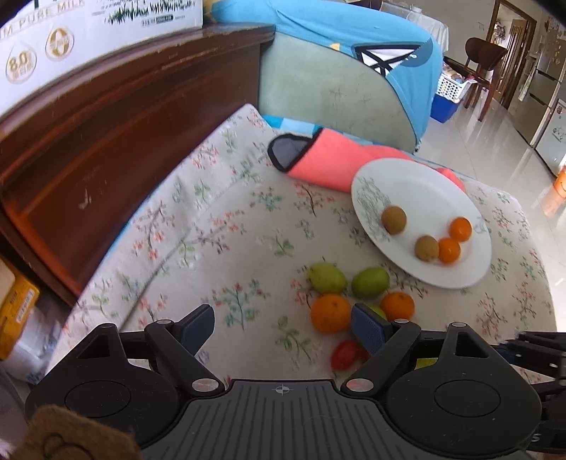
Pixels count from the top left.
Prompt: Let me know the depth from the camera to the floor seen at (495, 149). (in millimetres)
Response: 1394

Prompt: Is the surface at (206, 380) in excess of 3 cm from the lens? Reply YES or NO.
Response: YES

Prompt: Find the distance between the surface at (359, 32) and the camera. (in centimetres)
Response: 30.7

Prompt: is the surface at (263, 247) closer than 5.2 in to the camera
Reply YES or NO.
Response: NO

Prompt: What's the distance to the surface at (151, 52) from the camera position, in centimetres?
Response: 16.0

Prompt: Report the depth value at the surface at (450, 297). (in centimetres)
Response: 23.3

